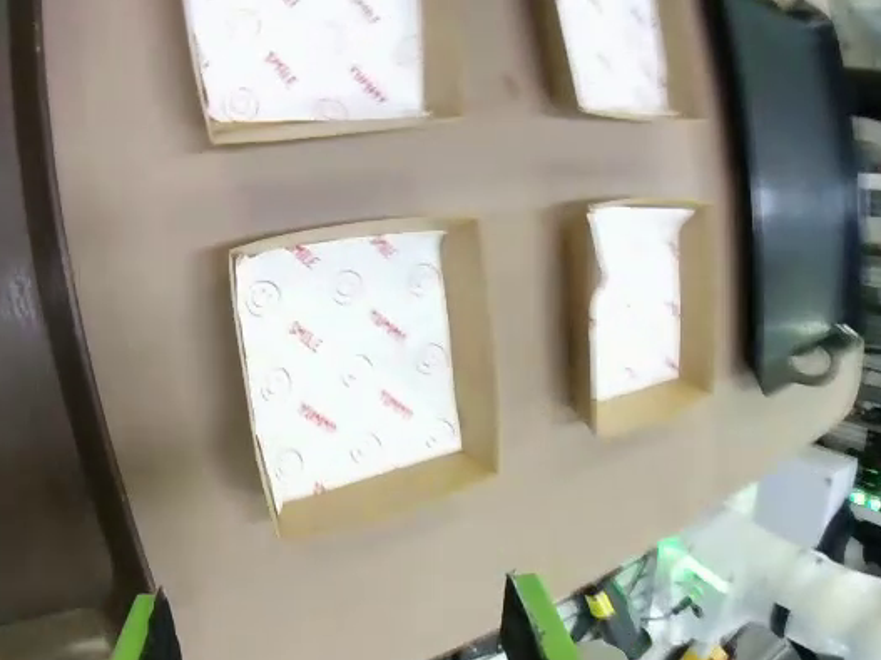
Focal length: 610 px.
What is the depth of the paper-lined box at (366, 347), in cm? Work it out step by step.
True size ≈ 15.4 cm
Opposite edges: (347, 224), (393, 515)
Apparent size = sqrt((393 - 347)^2 + (515 - 224)^2) = 295 px
Distance = focal length * true size / apparent size = 610 * 15.4 / 295 = 31.8 cm
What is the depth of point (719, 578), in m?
0.655
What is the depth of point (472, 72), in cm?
30.8
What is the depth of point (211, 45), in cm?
25.0
